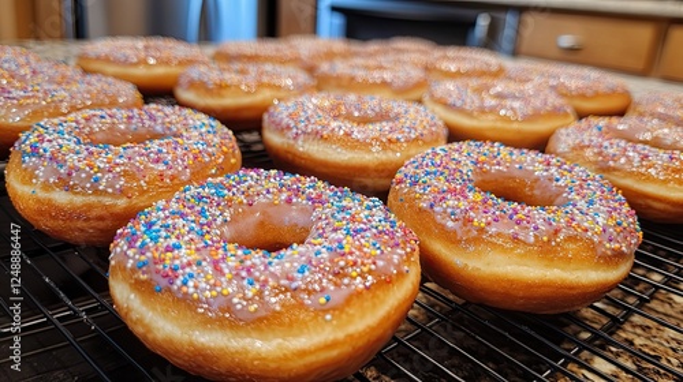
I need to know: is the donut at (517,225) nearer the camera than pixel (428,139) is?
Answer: yes
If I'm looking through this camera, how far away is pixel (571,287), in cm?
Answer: 27
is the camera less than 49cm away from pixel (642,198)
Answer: yes
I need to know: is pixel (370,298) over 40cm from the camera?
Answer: no
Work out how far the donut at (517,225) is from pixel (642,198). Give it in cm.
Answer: 10
